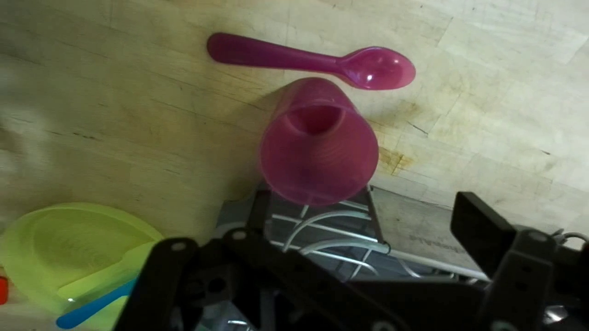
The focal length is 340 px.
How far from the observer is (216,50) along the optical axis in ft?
0.840

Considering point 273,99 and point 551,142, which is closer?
point 273,99

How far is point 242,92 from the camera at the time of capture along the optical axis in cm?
27.8

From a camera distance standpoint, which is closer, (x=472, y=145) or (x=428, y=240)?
(x=428, y=240)

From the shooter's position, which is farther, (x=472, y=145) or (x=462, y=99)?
(x=472, y=145)

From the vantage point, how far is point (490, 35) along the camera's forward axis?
0.254 meters

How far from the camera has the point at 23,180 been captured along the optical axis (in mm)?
324

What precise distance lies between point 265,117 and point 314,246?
129 mm

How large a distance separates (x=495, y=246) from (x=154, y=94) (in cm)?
26.0

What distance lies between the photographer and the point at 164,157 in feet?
1.019

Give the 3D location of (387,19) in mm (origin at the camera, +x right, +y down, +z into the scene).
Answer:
(66, -108, 248)

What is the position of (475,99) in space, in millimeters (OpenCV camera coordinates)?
(148, -56, 281)

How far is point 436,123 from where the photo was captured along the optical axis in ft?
0.959

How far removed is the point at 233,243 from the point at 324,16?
19.7 centimetres

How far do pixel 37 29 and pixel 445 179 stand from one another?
0.362m

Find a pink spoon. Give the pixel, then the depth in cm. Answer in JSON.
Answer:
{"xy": [294, 57], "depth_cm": 26.0}

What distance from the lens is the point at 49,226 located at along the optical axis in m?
0.353

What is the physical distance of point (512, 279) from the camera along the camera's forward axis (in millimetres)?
87

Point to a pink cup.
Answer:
(317, 156)
